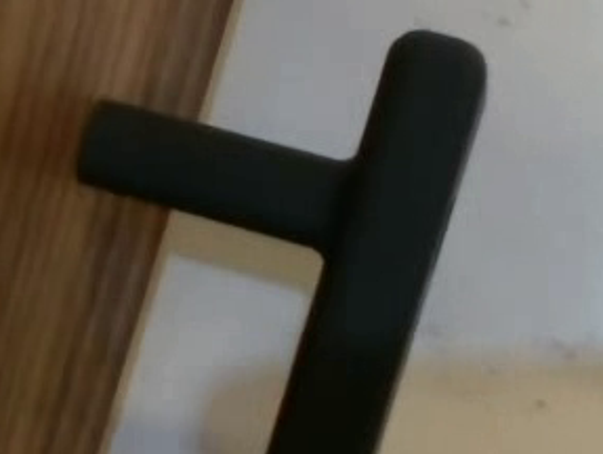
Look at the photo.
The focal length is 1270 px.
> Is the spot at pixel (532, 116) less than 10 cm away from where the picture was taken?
No.
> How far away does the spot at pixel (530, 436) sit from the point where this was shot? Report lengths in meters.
Roughly 0.241 m.
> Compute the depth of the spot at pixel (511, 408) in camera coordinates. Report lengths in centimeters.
Maybe 24.2 cm.
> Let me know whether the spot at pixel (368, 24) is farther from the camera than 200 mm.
Yes.
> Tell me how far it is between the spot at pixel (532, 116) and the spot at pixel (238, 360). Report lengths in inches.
It comes to 2.9 in.
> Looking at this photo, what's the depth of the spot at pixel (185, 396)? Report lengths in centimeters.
That's 25.5 cm.
